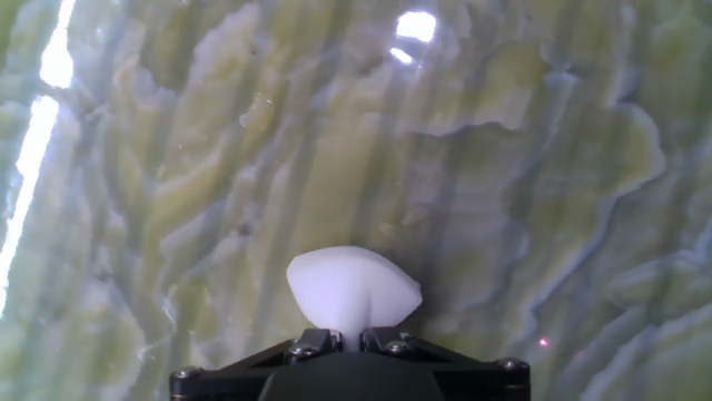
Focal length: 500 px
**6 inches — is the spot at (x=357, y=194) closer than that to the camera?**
no

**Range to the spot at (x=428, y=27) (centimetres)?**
27.6 centimetres

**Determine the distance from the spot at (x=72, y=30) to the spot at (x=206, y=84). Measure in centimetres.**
8.2 centimetres

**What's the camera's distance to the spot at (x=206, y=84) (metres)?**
0.280 metres

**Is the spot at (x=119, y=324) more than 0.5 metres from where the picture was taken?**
no

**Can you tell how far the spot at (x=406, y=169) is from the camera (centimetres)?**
27.4 centimetres

